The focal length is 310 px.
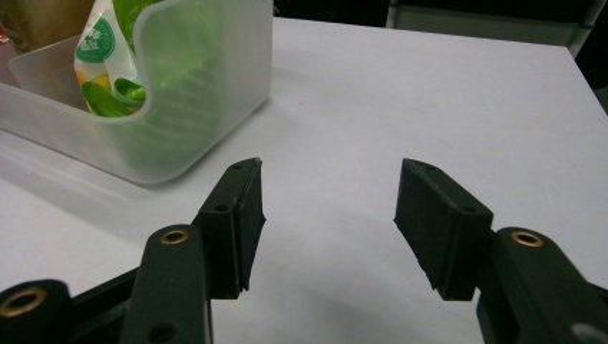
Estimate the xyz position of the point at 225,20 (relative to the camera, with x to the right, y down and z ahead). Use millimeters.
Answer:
(-41, -81, 164)

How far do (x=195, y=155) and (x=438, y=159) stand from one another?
0.484 feet

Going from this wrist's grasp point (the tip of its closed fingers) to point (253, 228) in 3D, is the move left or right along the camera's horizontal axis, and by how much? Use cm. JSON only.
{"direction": "left", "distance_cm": 2.3}

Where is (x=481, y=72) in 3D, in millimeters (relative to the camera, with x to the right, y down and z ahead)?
(164, -93, 284)

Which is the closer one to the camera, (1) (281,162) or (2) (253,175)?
(2) (253,175)

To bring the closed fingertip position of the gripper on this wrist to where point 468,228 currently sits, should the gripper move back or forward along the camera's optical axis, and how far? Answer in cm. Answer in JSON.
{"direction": "back", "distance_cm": 3.9}

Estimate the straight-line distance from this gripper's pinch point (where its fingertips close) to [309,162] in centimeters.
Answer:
8.2

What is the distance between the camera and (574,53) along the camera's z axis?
1.22 meters

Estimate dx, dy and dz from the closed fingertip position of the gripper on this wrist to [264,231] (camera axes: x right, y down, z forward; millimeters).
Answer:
(-28, 21, 43)

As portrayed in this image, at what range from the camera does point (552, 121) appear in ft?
0.73

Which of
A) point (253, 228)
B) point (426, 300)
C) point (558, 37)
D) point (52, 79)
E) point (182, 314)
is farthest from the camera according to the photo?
point (558, 37)

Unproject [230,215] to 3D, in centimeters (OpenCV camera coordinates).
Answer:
(-1.7, 1.0, 7.3)

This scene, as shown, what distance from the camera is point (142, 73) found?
0.13 m

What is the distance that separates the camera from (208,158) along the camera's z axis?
0.650 ft

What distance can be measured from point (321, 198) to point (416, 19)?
161.2 centimetres

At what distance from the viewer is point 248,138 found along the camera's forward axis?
21.3 cm

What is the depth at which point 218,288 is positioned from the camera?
79mm

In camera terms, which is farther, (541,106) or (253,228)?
(541,106)

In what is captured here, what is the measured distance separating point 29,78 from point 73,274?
112mm

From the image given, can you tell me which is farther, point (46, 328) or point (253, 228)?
point (253, 228)

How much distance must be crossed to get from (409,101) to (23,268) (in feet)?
0.84

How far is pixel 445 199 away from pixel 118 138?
143 millimetres

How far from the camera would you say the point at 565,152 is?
197mm

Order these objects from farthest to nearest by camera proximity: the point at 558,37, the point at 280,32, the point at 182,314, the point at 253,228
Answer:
the point at 558,37, the point at 280,32, the point at 253,228, the point at 182,314

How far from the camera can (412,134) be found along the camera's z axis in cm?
21.4

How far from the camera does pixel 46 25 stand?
0.17m

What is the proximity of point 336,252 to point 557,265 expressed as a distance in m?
0.09
